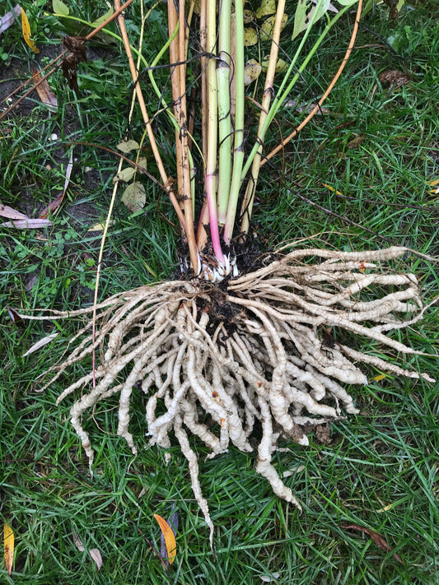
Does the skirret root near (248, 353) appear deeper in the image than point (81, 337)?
No.
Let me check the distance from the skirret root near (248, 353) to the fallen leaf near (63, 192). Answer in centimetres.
27.4 centimetres.
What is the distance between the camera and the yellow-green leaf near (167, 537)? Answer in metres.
0.527 metres.
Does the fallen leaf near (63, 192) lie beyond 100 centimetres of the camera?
No.
